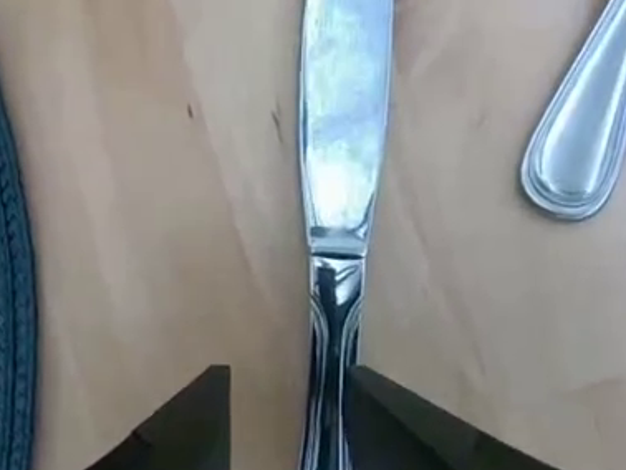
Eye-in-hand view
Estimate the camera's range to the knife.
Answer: The depth of the knife is 11.5 cm.
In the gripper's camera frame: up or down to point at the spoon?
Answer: In image space, the end effector points at the spoon after moving up.
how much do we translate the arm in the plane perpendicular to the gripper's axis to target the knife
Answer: Getting the TCP in line with the knife takes 1.0 cm to the right and 3.6 cm up.
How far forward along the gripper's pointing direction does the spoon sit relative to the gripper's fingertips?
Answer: Along where the gripper points, the separation between its tips and the spoon is 2.5 cm.
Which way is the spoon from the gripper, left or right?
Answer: Measured against the claw, the spoon lies right.
